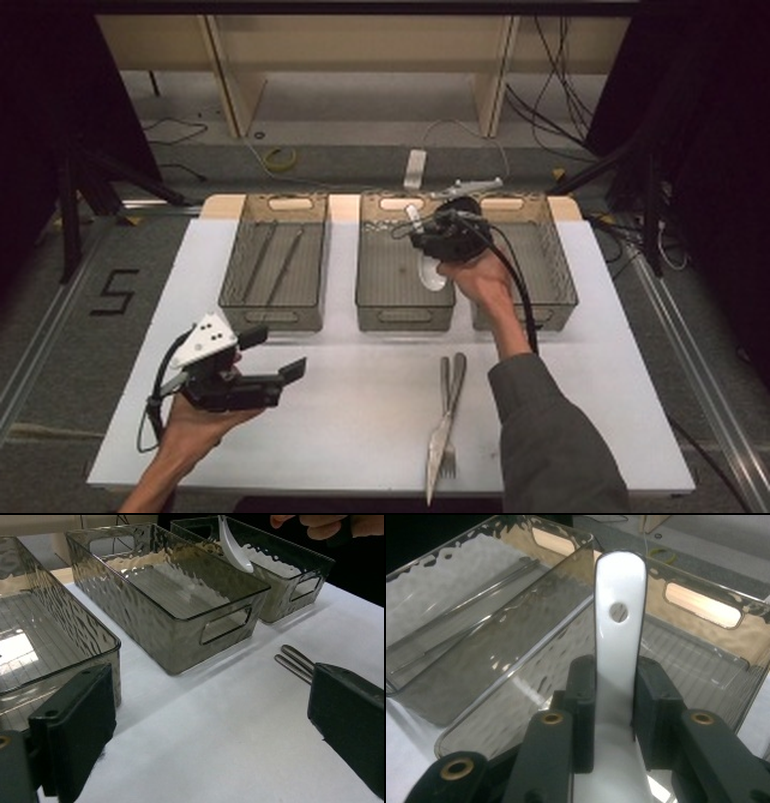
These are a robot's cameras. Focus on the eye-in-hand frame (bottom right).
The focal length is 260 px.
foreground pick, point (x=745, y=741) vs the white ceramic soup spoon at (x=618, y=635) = The white ceramic soup spoon at (x=618, y=635)
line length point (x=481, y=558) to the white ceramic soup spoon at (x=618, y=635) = 35 centimeters
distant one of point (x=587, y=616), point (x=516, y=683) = Point (x=587, y=616)
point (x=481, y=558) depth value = 37 centimeters
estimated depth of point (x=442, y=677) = 23 centimeters
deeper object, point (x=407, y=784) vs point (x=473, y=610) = Point (x=473, y=610)
